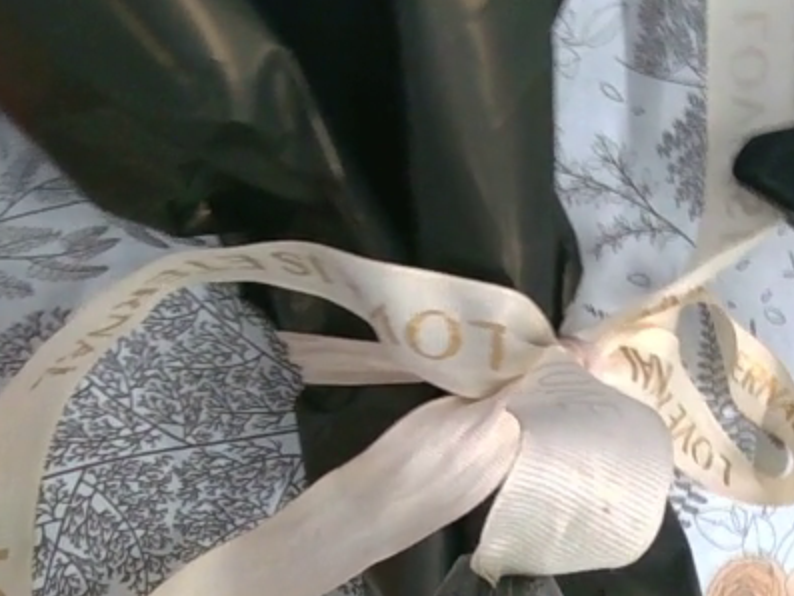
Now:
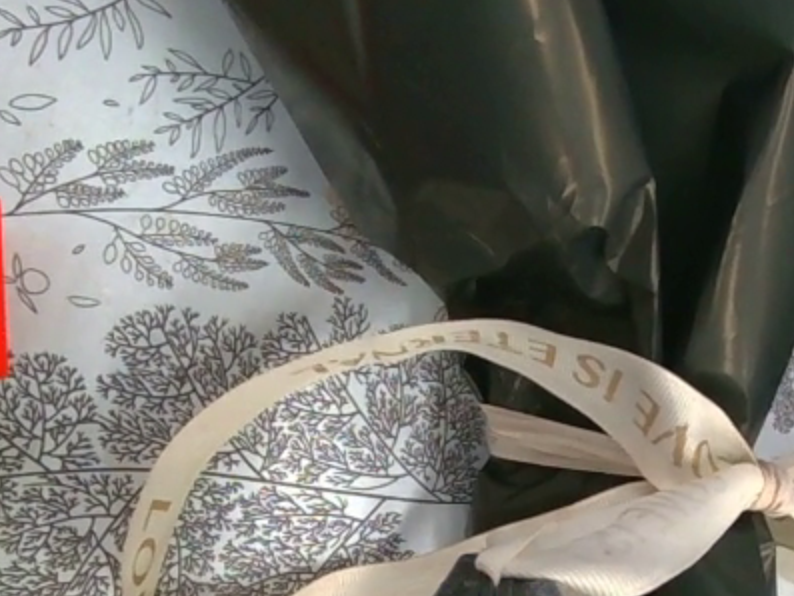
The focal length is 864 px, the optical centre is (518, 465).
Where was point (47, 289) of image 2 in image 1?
out of view
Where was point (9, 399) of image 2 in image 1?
out of view
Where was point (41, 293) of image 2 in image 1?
out of view
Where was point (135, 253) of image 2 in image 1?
out of view
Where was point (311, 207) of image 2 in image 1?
hidden
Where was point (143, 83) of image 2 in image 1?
out of view
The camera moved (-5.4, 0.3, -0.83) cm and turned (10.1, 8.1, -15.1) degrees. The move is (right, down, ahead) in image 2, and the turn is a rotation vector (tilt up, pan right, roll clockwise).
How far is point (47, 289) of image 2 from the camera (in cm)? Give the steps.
In image 1: out of view, so can't triangulate
Estimated depth ≈ 19.5 cm
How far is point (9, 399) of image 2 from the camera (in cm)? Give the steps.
In image 1: out of view, so can't triangulate
Estimated depth ≈ 19.3 cm
